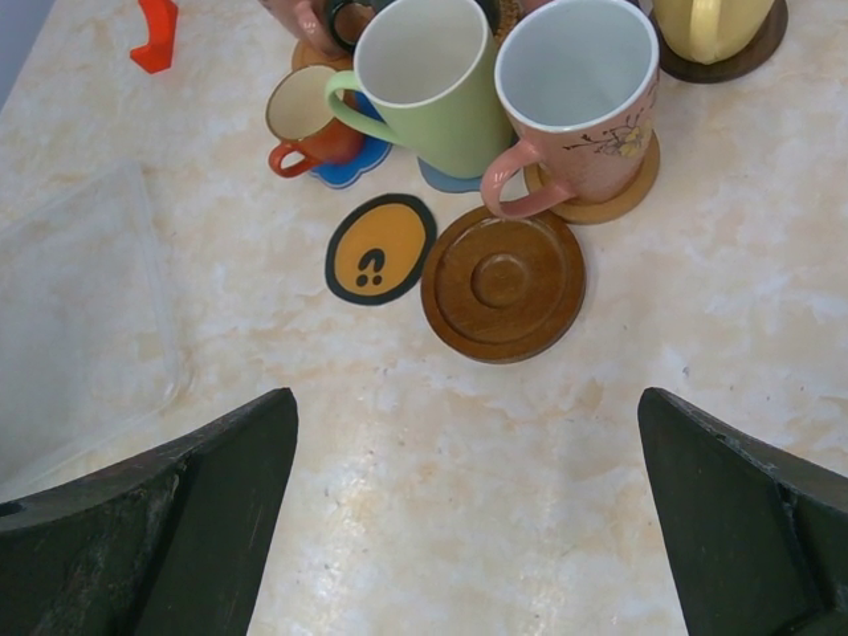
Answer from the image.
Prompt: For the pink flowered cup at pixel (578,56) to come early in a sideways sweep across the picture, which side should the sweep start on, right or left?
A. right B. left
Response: A.

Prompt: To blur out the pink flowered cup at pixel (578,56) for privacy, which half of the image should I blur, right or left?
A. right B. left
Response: A.

